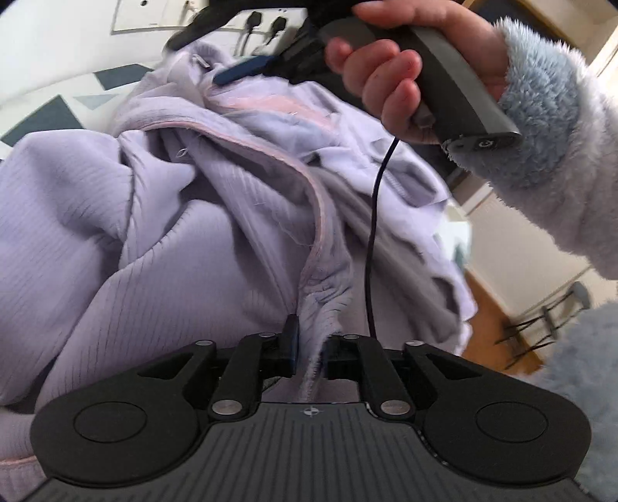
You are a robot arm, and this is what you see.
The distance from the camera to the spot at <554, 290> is 1515 mm.
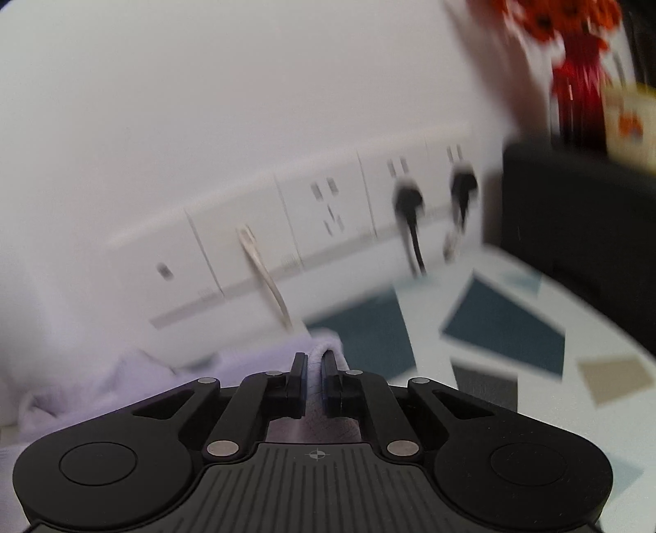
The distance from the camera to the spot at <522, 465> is 44 mm.
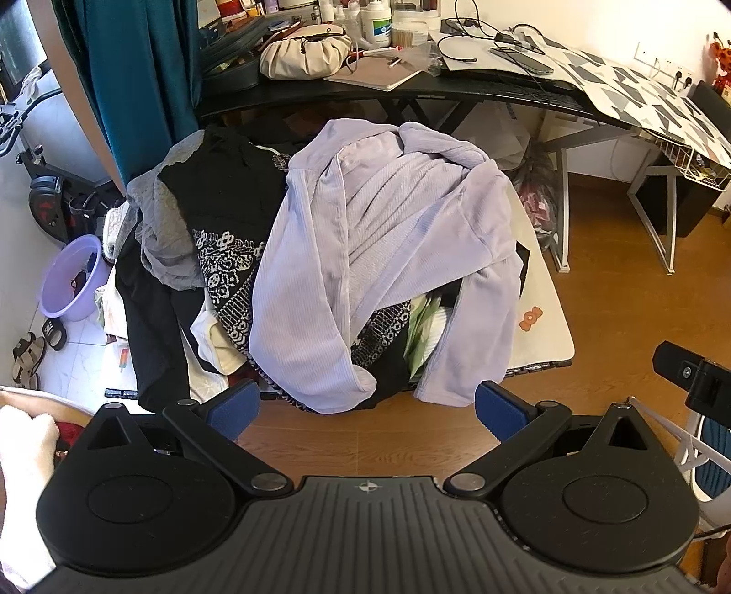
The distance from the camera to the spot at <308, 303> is 412 mm.
